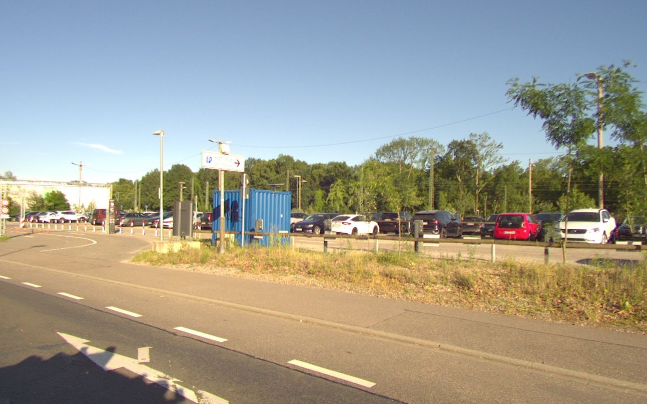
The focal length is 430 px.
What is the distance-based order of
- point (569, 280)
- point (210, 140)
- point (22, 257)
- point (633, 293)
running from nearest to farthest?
point (633, 293)
point (569, 280)
point (22, 257)
point (210, 140)

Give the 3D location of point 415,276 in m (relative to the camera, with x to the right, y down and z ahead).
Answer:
(1.81, 1.44, 8.76)

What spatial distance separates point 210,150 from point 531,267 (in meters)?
9.06

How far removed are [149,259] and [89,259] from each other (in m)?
2.58

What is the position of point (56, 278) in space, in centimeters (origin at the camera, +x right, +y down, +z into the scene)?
(-655, 182, 1004)

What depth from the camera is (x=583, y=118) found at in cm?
873

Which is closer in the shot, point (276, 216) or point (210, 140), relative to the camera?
point (276, 216)

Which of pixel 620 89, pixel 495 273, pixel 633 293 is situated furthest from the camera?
pixel 620 89

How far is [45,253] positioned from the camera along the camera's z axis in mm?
16622

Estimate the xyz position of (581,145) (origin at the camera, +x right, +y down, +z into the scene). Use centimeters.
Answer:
(465, -99, 827)

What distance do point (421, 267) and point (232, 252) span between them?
595 cm

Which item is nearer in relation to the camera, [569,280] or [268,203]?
[569,280]

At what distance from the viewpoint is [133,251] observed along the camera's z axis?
1749 centimetres

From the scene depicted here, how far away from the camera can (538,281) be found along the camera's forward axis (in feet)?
26.0

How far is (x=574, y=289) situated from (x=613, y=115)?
3.47 meters

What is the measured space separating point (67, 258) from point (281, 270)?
9.02 metres

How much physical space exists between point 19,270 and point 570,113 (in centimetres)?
1417

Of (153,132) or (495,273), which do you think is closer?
(495,273)

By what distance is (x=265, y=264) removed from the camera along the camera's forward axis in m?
11.3

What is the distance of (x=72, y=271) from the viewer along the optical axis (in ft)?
37.3

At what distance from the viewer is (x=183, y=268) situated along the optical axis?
38.1 ft

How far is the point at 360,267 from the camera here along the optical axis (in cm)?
972

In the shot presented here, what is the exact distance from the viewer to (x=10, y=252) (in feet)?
55.9
